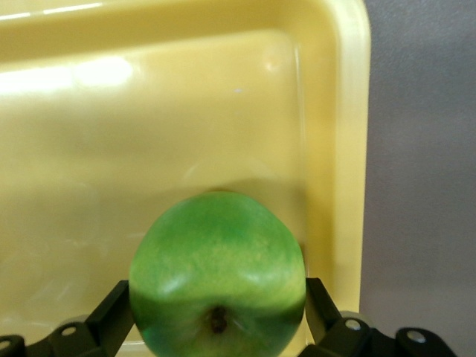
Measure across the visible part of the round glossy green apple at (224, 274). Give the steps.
Real span: about 7.2 cm
Endpoints: (129, 274), (305, 274)
Apparent span = 305 - 129 = 176 px
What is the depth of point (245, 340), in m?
0.112
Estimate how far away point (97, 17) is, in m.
0.116
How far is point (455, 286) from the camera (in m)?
0.183
